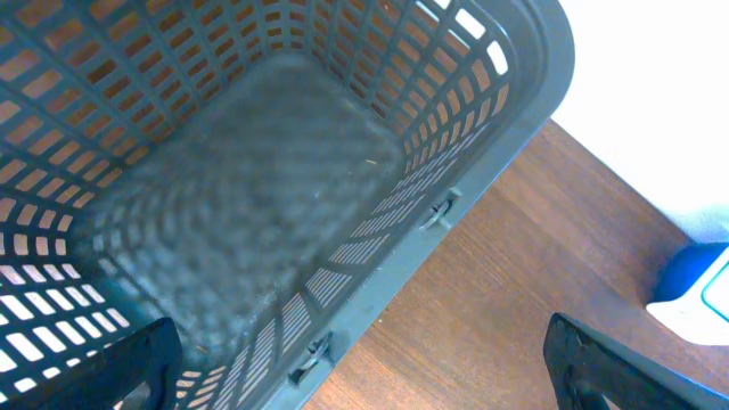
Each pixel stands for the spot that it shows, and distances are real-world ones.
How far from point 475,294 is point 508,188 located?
0.158m

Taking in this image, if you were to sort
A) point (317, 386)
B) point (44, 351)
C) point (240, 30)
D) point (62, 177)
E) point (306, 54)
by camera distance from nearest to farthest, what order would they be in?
1. point (317, 386)
2. point (44, 351)
3. point (62, 177)
4. point (240, 30)
5. point (306, 54)

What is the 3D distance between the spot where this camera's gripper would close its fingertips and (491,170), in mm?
136

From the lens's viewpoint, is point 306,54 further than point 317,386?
Yes

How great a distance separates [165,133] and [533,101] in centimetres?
39.2

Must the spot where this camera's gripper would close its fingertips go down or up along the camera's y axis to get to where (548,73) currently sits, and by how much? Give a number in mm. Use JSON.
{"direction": "up", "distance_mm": 112}

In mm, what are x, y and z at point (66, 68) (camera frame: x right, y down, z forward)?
(-228, -105, 278)

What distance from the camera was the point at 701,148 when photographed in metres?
0.449

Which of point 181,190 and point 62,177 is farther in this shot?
point 181,190

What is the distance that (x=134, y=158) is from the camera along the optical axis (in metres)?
0.412

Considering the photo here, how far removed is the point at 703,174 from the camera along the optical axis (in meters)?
0.471

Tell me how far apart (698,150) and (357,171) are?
42.5 cm

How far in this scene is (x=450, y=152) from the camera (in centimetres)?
28.4

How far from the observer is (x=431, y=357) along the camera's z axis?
0.462 metres

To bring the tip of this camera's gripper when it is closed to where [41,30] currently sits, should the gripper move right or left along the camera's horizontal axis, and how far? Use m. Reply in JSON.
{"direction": "left", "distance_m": 0.218}

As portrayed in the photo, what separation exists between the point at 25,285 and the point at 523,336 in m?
0.534

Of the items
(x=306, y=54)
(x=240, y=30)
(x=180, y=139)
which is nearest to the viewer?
(x=240, y=30)

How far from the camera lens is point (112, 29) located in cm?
28.6

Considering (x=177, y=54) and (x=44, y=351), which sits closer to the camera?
(x=44, y=351)

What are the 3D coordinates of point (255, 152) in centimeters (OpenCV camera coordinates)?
(-13.6, -6.7, 45.4)

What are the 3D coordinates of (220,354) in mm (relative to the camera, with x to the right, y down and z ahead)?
(-159, 162, 401)

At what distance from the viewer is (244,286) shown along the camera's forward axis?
420 millimetres

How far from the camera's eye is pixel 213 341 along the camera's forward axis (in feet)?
1.323

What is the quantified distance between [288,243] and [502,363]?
31.4 centimetres

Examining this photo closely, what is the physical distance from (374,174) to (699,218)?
1.533 ft

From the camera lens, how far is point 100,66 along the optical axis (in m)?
0.301

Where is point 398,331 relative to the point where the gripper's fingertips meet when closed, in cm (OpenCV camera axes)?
(4.0, 12.3, 36.7)
